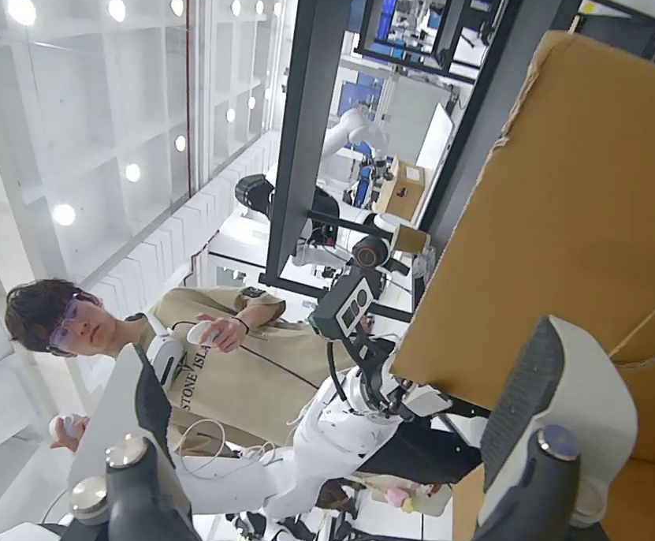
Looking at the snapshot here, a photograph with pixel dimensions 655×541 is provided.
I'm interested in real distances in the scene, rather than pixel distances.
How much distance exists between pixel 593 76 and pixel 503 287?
122mm

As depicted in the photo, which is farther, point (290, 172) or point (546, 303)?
point (290, 172)

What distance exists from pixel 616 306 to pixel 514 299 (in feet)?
0.19

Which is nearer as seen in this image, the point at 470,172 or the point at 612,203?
the point at 612,203

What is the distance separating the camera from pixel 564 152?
191 mm

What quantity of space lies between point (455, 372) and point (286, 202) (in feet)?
1.69

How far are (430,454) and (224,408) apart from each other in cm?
48.7

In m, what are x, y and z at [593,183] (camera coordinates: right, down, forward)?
(0.137, -0.045, 0.190)

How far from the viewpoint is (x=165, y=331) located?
93.9cm

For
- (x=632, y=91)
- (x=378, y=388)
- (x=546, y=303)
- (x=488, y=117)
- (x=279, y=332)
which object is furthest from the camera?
(x=279, y=332)

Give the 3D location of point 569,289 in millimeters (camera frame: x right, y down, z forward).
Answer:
(143, 13, 217)

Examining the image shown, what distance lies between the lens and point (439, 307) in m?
0.26

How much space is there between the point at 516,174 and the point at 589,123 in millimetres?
41

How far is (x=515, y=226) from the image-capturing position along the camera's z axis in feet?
0.71

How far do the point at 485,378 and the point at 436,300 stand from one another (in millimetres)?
74

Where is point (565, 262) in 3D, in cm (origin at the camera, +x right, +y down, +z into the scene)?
(13.7, -0.4, 21.2)

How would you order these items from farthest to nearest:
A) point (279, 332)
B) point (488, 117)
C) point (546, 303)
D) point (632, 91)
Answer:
point (279, 332)
point (488, 117)
point (546, 303)
point (632, 91)

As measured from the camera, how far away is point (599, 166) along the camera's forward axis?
0.19 metres

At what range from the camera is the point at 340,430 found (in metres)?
0.46

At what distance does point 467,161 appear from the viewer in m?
0.73

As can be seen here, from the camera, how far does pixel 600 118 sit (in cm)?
17.7

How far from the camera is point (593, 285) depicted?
0.686 ft

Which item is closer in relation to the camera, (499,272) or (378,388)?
(499,272)
